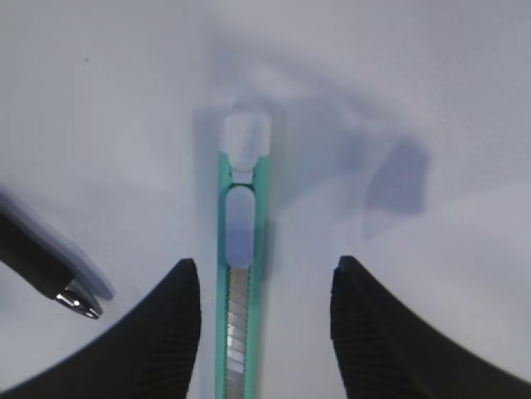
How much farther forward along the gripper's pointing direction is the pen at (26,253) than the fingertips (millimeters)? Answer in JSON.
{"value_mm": 19}
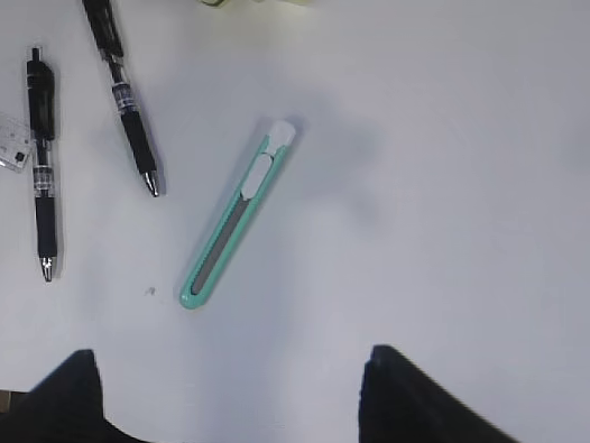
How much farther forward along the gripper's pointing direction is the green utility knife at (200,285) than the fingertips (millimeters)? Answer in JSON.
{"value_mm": 200}
